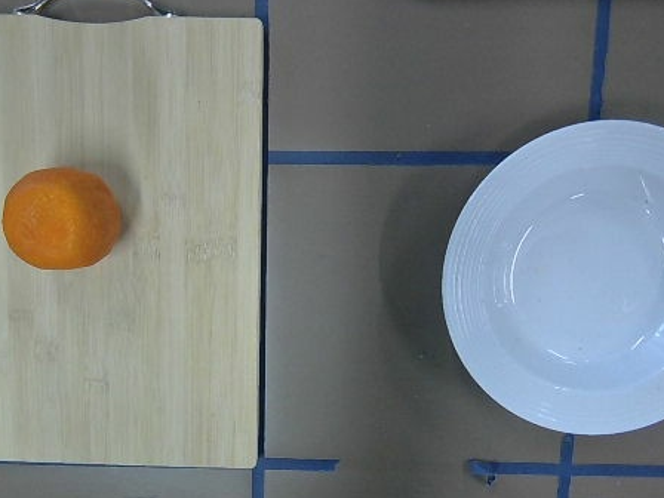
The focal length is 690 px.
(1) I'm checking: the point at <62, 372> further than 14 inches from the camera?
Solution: Yes
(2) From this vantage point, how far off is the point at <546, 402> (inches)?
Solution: About 19.7 inches
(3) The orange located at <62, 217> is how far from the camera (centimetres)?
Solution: About 43.5 centimetres
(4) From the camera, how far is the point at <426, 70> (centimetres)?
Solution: About 50.2 centimetres
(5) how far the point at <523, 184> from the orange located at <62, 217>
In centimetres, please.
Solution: About 30.8 centimetres
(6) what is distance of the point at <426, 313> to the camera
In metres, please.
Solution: About 0.523 metres
